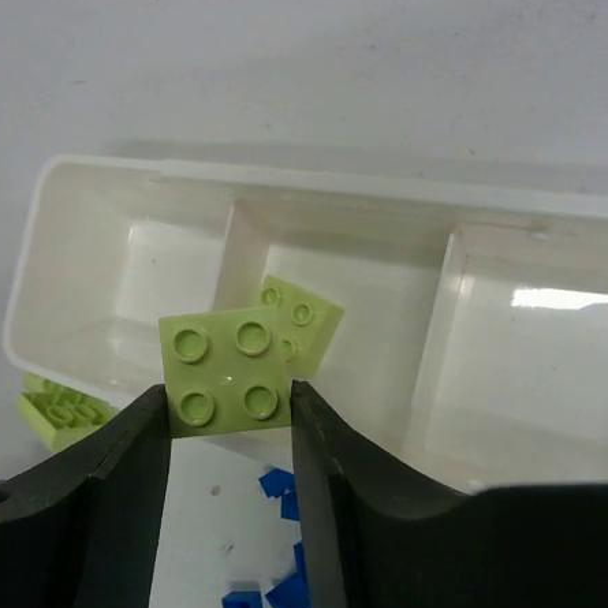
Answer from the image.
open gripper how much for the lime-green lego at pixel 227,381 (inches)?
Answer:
roughly 1.2 inches
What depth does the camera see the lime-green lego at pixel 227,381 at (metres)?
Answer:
Its depth is about 0.136 metres.
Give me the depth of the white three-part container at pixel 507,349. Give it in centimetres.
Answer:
I'd estimate 20.1 centimetres.
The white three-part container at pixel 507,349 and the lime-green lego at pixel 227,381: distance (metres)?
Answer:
~0.122 metres
